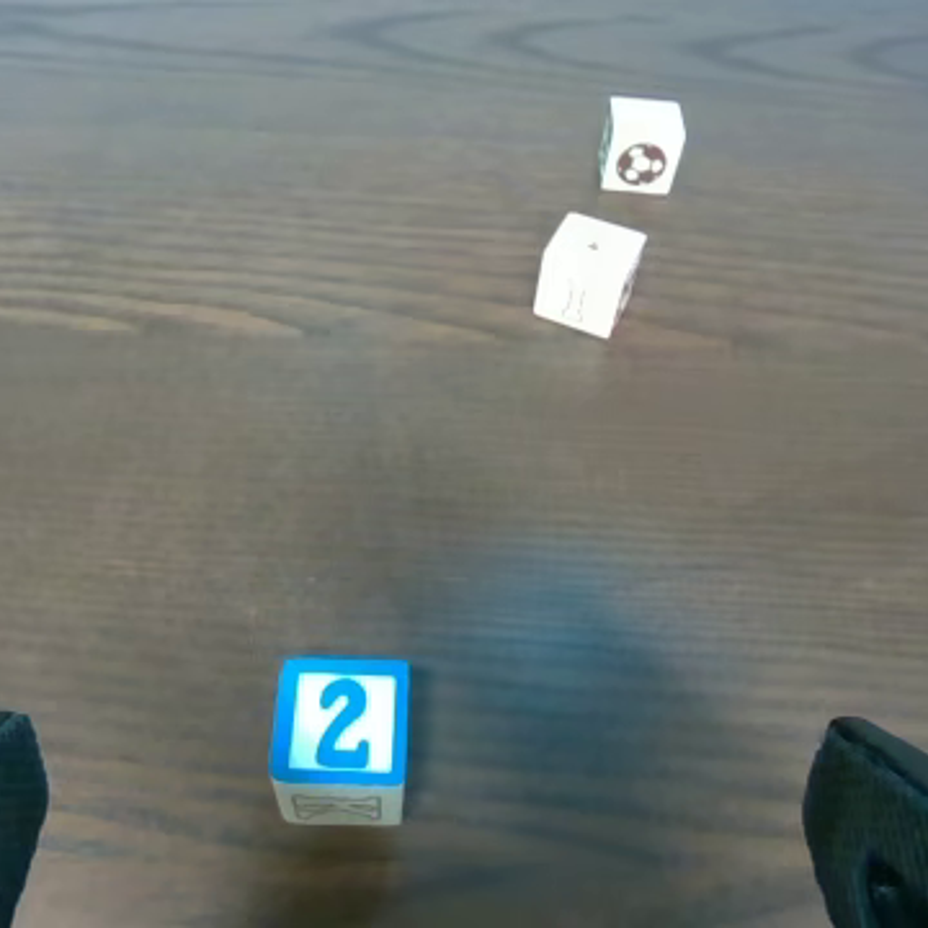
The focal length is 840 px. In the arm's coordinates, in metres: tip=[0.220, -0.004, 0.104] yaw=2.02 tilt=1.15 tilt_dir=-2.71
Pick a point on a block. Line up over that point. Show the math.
Block: at (341, 694)
Where the gripper would land: below the picture
Gap right in the picture ≈ -0.013 m
Gap up in the picture ≈ 0.047 m
Picture right, in the arm's axes = (cos(yaw), sin(yaw)) = (cos(2.02), sin(2.02)) = (-0.434, 0.901)
Picture up, in the arm's axes = (-sin(yaw), cos(yaw)) = (-0.901, -0.434)
Move = gap right × picture right + gap up × picture up = -0.013 × (-0.434, 0.901) + 0.047 × (-0.901, -0.434) = (-0.037, -0.032) m
Target = tip + move = (0.220, -0.004) + (-0.037, -0.032) = (0.183, -0.036) m
Length of the move = √((-0.037)² + (-0.032)²) = 0.049 m
Lined up before moving (within 0.02 m)? 0.049 ≥ 0.02, so no
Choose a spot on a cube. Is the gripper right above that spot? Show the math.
Cube: at (645, 137)
Where the gripper would land: below the picture
Gap right in the picture ≈ 0.100 m
Gap up in the picture ≈ 0.299 m
Picture right, in the arm's axes = (cos(yaw), sin(yaw)) = (cos(2.02), sin(2.02)) = (-0.434, 0.901)
Picture up, in the arm's axes = (-sin(yaw), cos(yaw)) = (-0.901, -0.434)
Move = gap right × picture right + gap up × picture up = 0.100 × (-0.434, 0.901) + 0.299 × (-0.901, -0.434) = (-0.313, -0.040) m
Target = tip + move = (0.220, -0.004) + (-0.313, -0.040) = (-0.093, -0.044) m
Length of the move = √((-0.313)² + (-0.040)²) = 0.316 m
Lined up (within 0.02 m)? 0.316 ≥ 0.02, so no
